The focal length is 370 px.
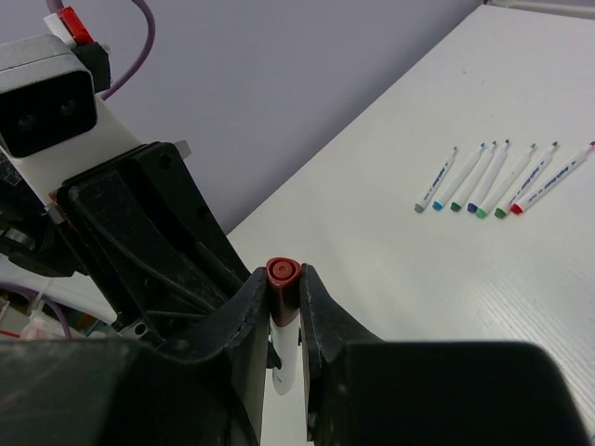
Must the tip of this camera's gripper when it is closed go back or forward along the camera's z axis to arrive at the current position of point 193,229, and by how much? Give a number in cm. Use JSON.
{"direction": "forward", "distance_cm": 3.9}

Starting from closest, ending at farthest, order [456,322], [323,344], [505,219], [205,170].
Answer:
[323,344] < [456,322] < [505,219] < [205,170]

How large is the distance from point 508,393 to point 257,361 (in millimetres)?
74

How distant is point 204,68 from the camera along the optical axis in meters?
0.65

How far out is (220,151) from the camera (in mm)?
750

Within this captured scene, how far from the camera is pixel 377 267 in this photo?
1.637 ft

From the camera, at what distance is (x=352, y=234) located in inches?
22.26

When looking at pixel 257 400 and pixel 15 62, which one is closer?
pixel 257 400

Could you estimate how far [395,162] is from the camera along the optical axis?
0.59m

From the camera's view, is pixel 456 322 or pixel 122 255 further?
pixel 456 322

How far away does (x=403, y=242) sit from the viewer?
49.3 cm

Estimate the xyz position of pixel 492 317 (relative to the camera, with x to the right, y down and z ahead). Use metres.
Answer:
(0.195, 0.093, 0.367)

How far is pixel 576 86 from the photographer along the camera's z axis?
44.9 centimetres

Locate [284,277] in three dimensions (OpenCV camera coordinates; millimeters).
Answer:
(-5, 18, 125)

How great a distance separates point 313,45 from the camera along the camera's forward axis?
0.68 meters

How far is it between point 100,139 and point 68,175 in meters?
0.03

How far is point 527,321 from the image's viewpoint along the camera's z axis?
0.34 meters

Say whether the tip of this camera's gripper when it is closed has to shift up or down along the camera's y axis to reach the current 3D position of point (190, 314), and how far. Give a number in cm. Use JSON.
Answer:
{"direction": "down", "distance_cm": 2.8}

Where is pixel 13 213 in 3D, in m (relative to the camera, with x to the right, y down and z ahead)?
(-0.198, -0.009, 0.252)

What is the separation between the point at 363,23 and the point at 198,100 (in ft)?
1.11

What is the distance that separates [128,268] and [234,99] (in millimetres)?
573

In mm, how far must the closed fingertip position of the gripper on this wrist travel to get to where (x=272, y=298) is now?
21

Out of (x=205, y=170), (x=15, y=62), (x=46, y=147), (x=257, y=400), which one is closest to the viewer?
(x=257, y=400)

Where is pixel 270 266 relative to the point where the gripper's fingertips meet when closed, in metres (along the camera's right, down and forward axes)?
(-0.005, -0.005, -0.020)

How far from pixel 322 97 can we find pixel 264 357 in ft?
2.27

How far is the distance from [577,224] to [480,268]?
0.10m

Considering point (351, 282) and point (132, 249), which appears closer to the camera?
point (132, 249)
